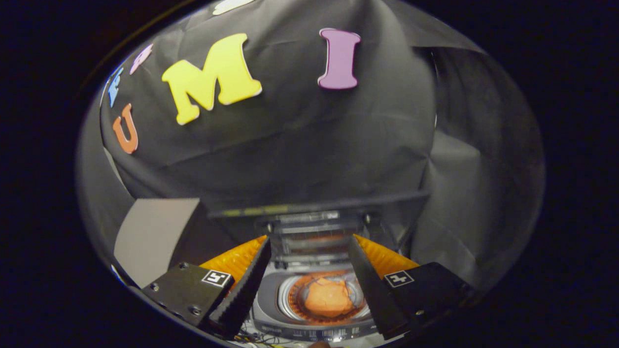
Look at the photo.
distance from the surface at (231, 101) to the surface at (435, 229) is roughly 100.3 cm
distance from the surface at (194, 146) to the surface at (305, 82) is roughly 51.2 cm
distance from the surface at (252, 121) to the surface at (344, 143) is roughly 34.9 cm
The distance between the camera and the surface at (252, 121) comes out to 49.6 cm.
The picture puts the surface at (194, 146) at a depth of 51.7 cm.
